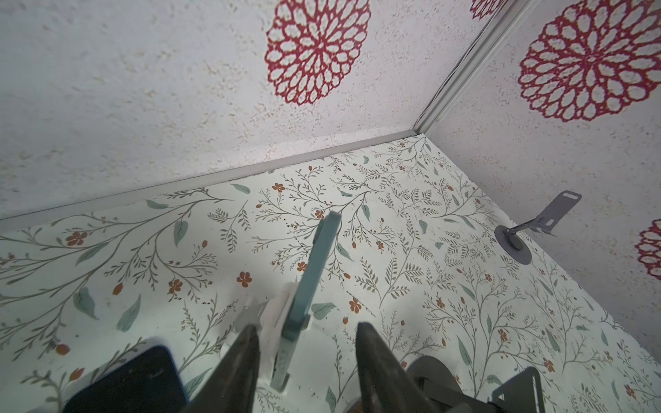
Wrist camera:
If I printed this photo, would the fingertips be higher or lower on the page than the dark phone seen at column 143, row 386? higher
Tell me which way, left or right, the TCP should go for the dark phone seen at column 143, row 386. left
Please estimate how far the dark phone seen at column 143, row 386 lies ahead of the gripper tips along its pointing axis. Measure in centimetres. ~4.6 centimetres
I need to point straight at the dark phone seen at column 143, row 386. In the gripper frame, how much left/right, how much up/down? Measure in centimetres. left by 13.5 centimetres, down by 12.1 centimetres
